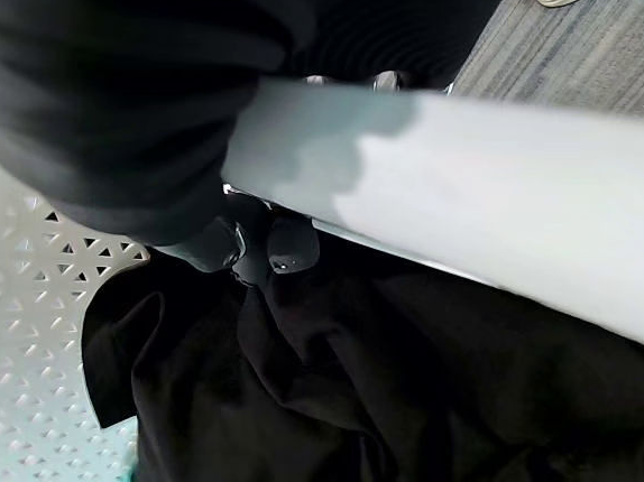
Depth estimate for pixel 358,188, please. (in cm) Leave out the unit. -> 7.2
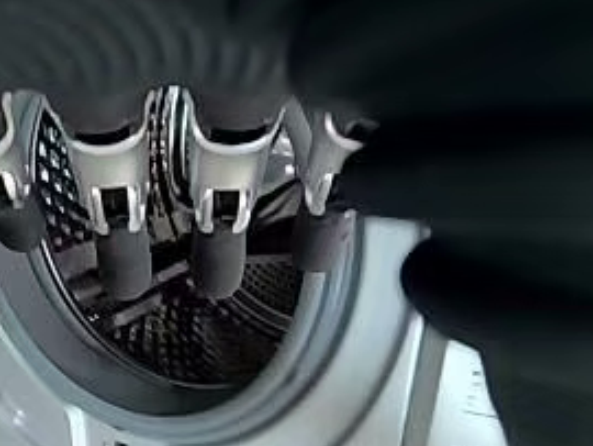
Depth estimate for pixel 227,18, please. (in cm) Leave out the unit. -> 7.2
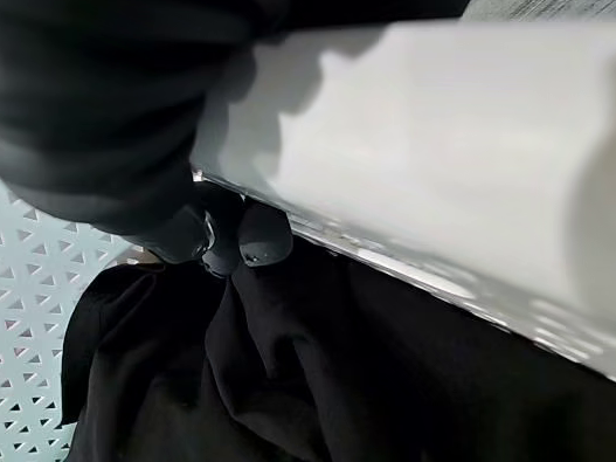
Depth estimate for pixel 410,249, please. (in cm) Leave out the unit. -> 6.5
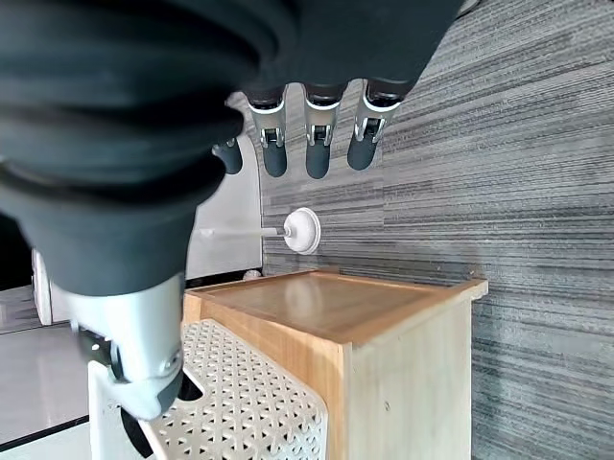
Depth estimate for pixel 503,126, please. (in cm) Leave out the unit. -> 51.0
